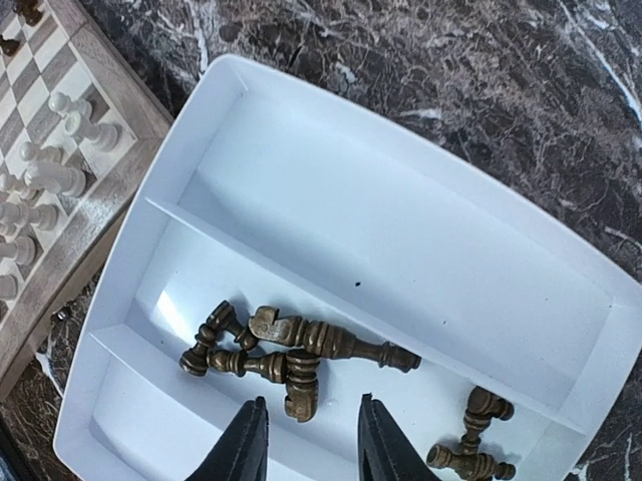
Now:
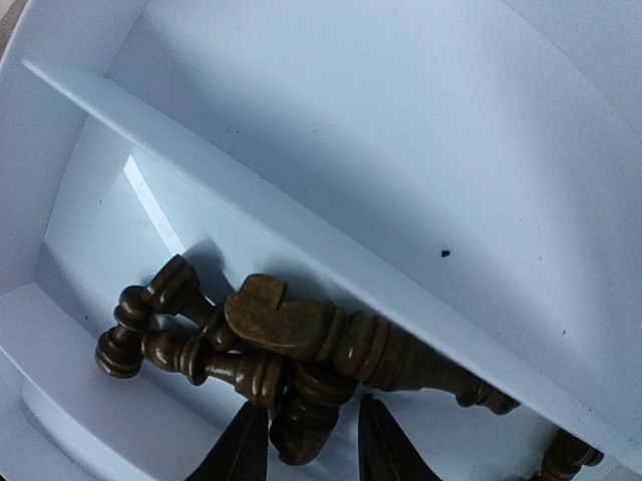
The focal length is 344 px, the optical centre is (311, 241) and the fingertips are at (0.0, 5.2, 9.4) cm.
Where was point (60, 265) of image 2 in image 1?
[146, 310]
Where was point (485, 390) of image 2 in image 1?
[388, 353]
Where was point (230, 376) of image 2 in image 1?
[257, 367]
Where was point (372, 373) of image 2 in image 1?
[321, 348]
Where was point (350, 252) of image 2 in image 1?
[306, 285]
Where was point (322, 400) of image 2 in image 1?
[303, 368]
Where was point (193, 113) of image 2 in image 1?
[226, 224]
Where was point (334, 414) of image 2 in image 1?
[314, 378]
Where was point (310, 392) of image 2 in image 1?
[297, 367]
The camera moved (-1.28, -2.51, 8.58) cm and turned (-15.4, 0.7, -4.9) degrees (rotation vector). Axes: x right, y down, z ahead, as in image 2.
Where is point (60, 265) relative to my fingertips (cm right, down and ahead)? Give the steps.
In image 1: (146, 310)
Lens distortion: too large to triangulate
Depth ~ 9.6 cm
Right of the camera ~ -8.6 cm
Down from the camera ~ 0.8 cm
From the fingertips = (right, down, depth) - fingertips = (-8.6, 0.8, 9.6) - (0.0, 5.2, 9.4) = (-8.6, -4.4, 0.2) cm
Between the fingers? no
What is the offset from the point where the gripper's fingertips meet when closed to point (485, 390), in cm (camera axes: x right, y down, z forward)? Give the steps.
In image 1: (388, 353)
Lens distortion: too large to triangulate
Depth ~ 7.7 cm
Right of the camera ~ 4.6 cm
Down from the camera ~ 3.9 cm
From the fingertips = (right, down, depth) - fingertips = (4.6, 3.9, 7.7) - (0.0, 5.2, 9.4) = (4.6, -1.3, -1.7) cm
Between the fingers? no
